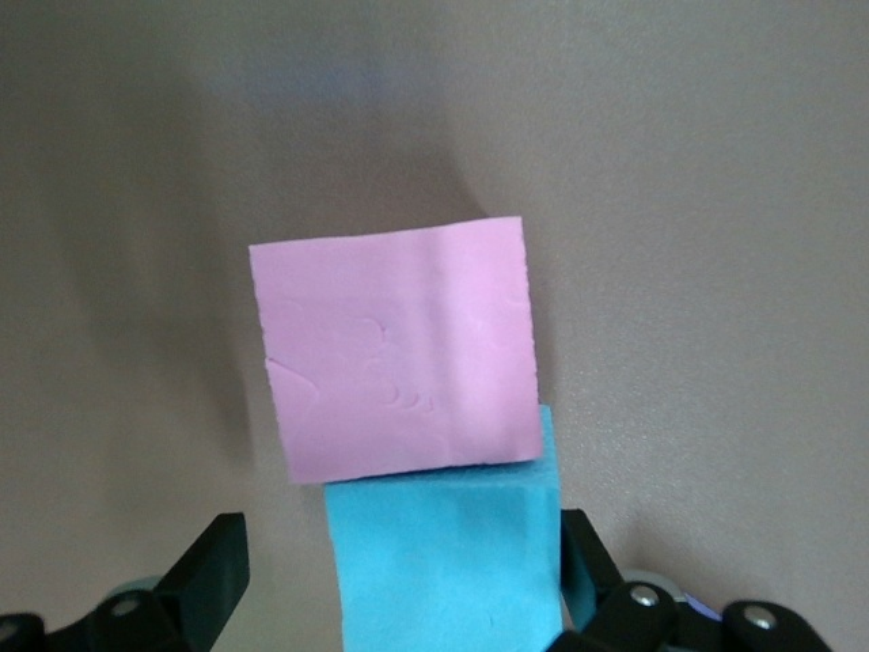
Best lateral move for the gripper to clear the blue block at (448, 563): left.
To get to the spot where the pink block at (399, 338) is, the blue block at (448, 563) should go, by the camera's axes, 12 mm left, 57 mm up and 9 mm back.
